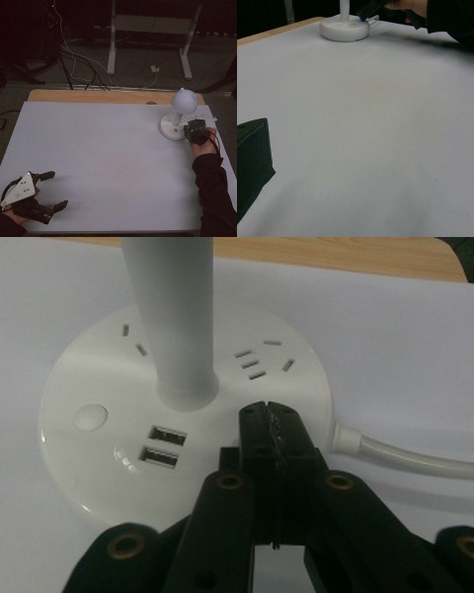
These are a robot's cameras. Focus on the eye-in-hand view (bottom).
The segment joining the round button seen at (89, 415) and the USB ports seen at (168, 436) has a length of 3.2 cm.
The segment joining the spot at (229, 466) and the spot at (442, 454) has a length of 12.3 cm.
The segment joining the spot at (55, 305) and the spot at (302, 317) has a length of 15.2 cm.
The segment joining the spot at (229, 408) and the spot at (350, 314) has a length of 12.3 cm.
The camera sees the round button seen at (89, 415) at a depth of 12.2 cm.
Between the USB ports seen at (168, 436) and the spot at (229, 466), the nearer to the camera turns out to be the spot at (229, 466).
